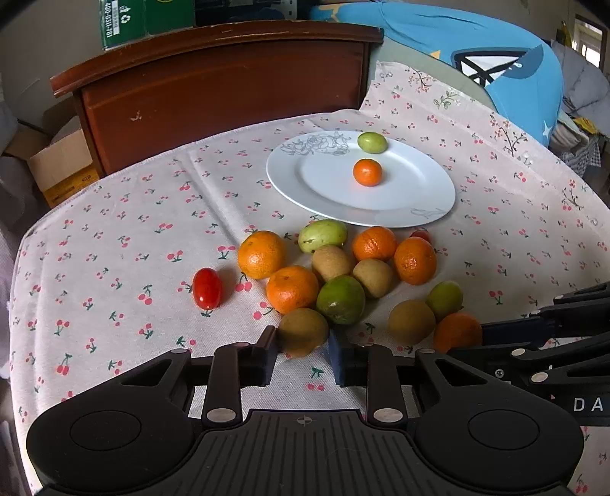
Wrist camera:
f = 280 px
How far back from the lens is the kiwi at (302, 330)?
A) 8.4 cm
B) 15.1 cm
B)
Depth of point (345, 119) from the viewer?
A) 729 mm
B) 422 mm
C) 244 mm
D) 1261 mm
B)
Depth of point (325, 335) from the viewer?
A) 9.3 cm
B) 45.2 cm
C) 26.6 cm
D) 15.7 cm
D)
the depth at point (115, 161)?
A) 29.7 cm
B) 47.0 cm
A)
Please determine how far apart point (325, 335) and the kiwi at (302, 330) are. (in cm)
1.5 cm.
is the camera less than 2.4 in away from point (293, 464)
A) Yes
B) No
A)
